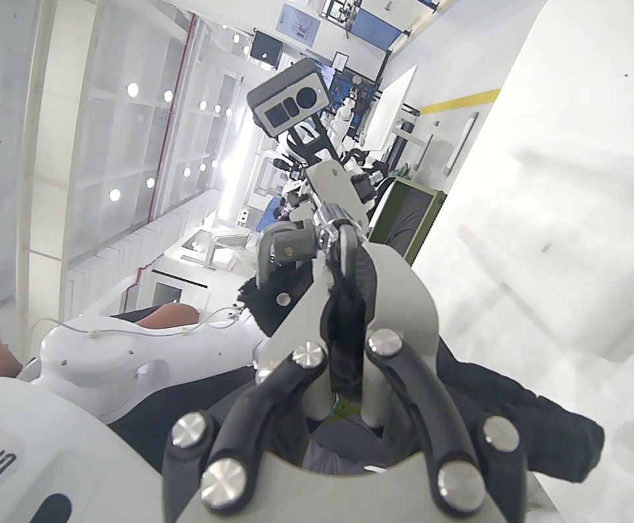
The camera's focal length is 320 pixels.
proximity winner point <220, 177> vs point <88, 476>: point <88, 476>
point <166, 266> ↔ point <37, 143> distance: 2.88 m
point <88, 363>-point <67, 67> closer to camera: point <88, 363>
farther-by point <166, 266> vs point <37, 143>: 2.47 m
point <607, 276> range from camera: 0.23 m
